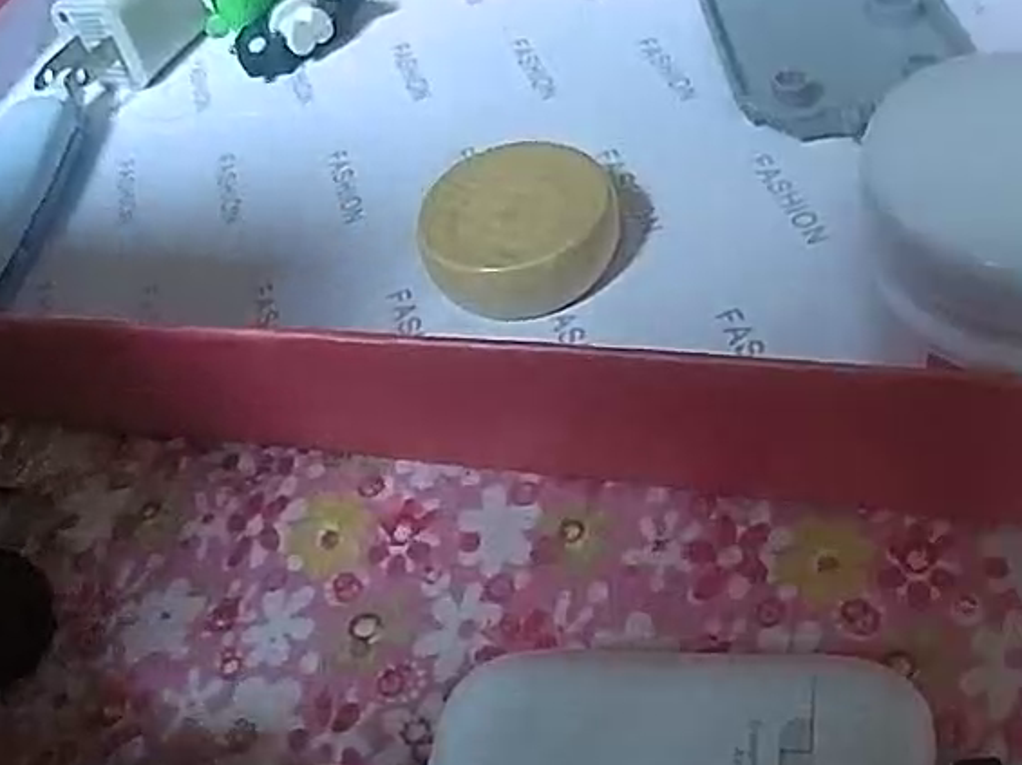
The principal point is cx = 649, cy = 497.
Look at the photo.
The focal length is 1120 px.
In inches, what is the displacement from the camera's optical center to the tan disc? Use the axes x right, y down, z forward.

(-0.8, -1.6, 6.4)

